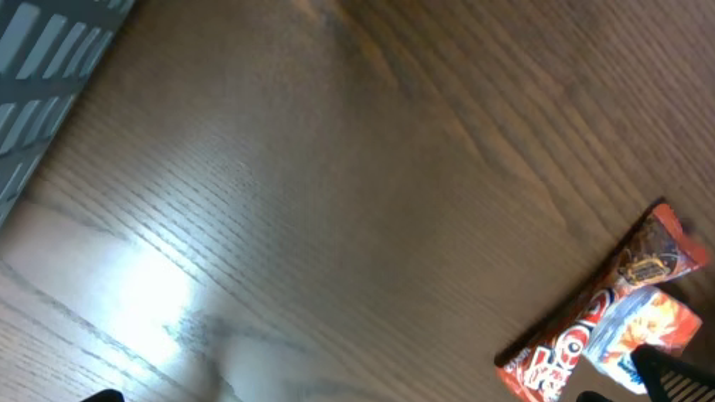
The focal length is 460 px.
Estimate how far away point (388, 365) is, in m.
0.353
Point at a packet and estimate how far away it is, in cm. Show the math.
Position in the image: (656, 255)
Edge pixels: (515, 393), (681, 231)
Size in pixels = sqrt((681 - 515)^2 + (393 - 231)^2) = 232 px
Real size: about 17.0 cm
Distance from the camera = focal length * real size / size in pixels = 460 * 17.0 / 232 = 33.7 cm
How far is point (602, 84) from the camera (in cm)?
30.9
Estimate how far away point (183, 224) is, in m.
0.300
